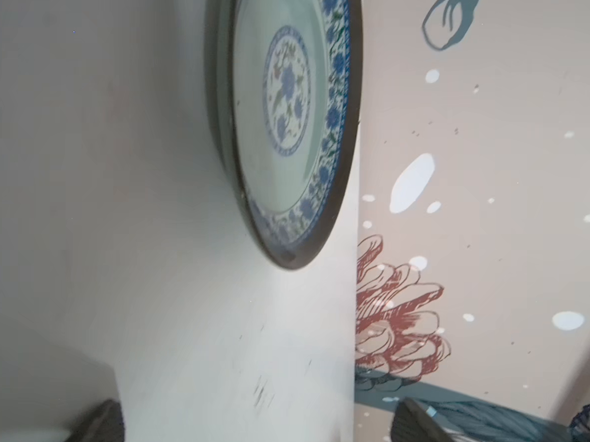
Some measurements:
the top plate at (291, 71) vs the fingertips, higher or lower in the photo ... Higher
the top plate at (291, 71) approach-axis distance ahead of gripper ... 11.1cm
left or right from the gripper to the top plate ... Right
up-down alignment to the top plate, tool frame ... Up 7.6cm
